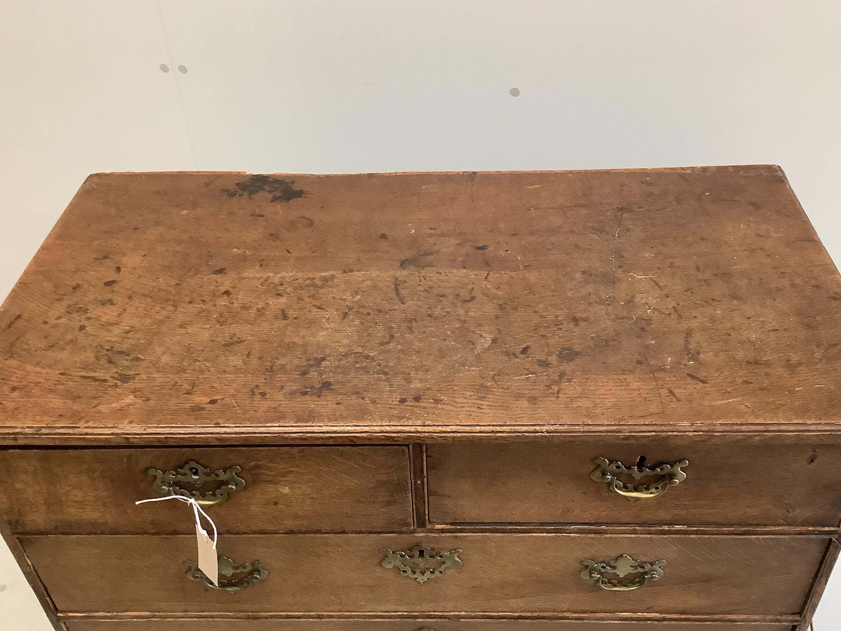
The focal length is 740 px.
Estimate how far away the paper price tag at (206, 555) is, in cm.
102.7
